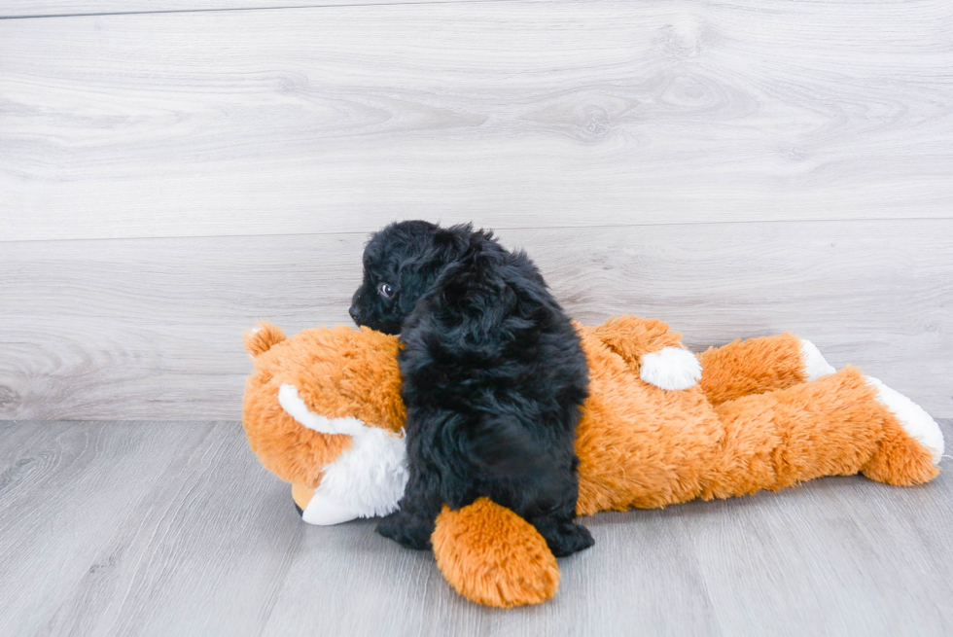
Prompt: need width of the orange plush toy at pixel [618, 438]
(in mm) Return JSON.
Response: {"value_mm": 215}

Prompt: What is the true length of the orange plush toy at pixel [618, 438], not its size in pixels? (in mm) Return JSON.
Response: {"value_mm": 560}

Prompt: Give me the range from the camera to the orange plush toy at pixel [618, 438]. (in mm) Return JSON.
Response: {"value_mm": 685}

